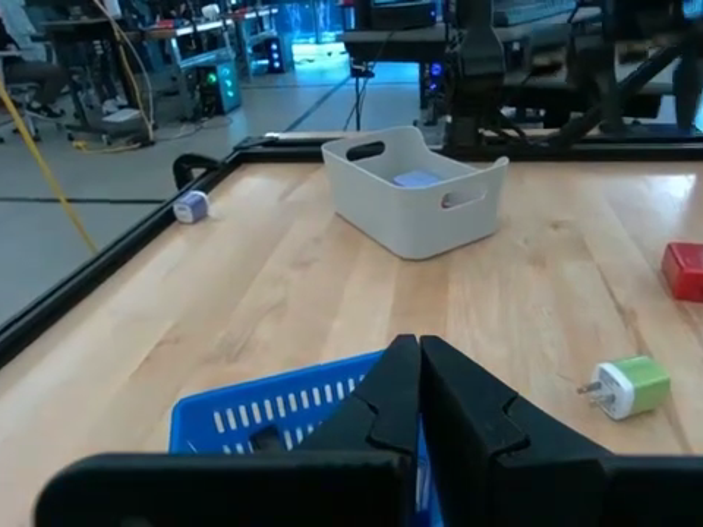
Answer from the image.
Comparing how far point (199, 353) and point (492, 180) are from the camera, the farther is point (492, 180).
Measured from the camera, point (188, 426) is 25.5 cm away.
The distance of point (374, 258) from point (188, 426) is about 28.0 cm.
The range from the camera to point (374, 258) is 49.5 cm.
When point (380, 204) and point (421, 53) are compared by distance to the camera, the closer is point (380, 204).
